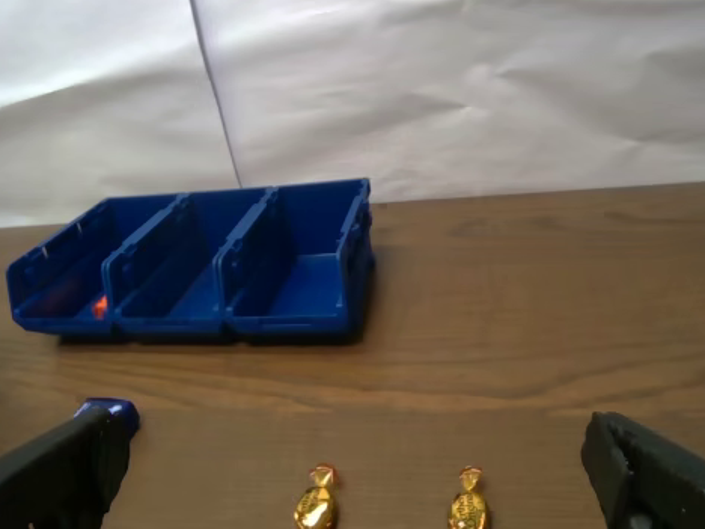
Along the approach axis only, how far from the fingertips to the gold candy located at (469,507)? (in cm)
9 cm along the approach axis.
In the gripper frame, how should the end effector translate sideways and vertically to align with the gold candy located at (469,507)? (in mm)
You'd move 53 mm to the right and 153 mm down.
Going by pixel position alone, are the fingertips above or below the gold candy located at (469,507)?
The fingertips appear above the gold candy located at (469,507) in the shot.
